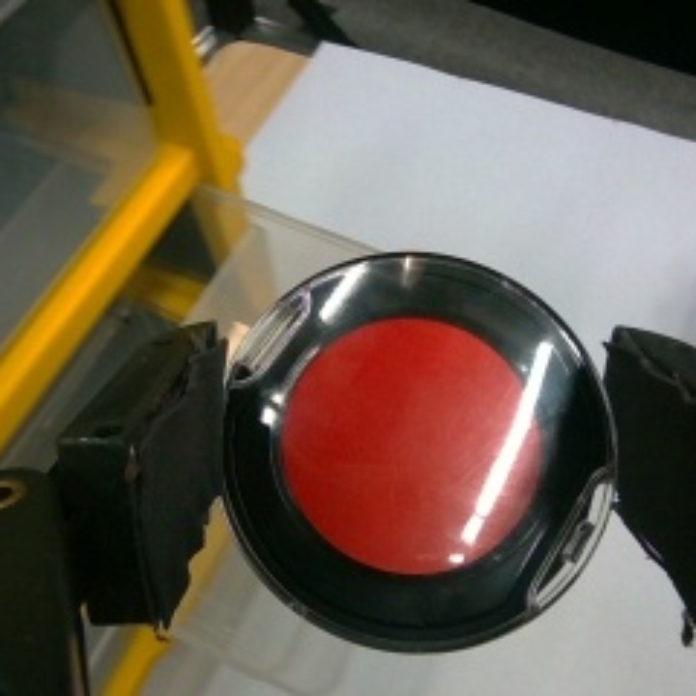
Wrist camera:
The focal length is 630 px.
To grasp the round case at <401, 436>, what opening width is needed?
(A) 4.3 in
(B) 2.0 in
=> (B)
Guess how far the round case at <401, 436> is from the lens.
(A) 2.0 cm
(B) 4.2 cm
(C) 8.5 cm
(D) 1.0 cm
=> (C)
